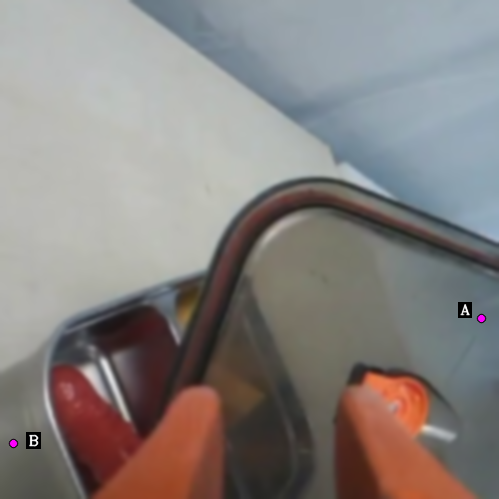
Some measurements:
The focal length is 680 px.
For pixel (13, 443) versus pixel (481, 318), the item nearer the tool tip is pixel (481, 318).
